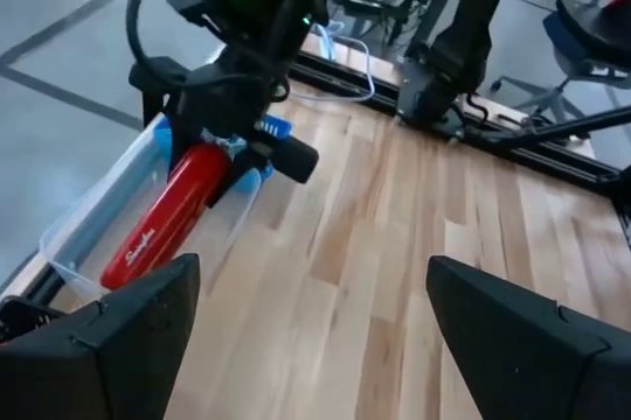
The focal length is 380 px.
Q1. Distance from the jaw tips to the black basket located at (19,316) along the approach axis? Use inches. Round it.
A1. Still 7 inches.

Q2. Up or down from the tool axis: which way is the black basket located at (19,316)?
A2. Move the gripper down.

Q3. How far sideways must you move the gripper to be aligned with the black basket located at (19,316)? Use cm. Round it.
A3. That's 24 centimeters to the left.

